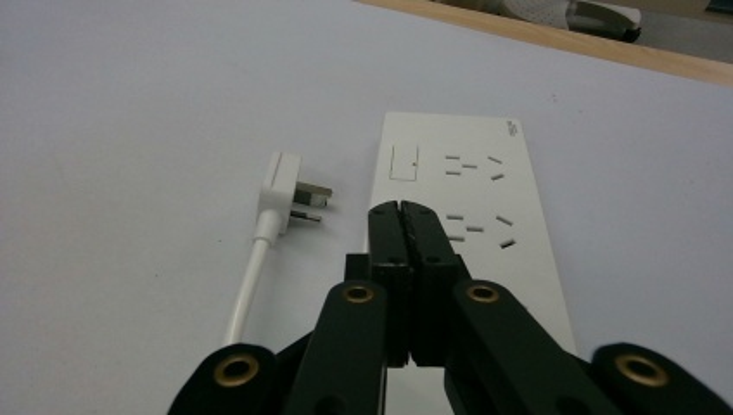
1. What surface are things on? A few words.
A pale, smooth tabletop
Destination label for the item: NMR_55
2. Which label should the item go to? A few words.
NMR_55
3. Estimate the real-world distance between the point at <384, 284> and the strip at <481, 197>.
126 millimetres
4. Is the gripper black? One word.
Yes
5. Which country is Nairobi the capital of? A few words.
Kenya
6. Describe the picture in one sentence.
A black gripper reaches over a white power strip, with a white plug and cord lying to its left on a pale table.
